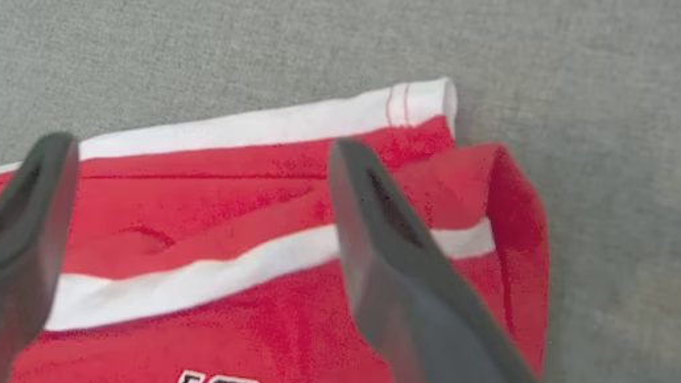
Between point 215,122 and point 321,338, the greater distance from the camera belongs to point 215,122.
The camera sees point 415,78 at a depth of 219 mm.
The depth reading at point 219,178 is 221 mm.
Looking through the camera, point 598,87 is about 203 mm away.
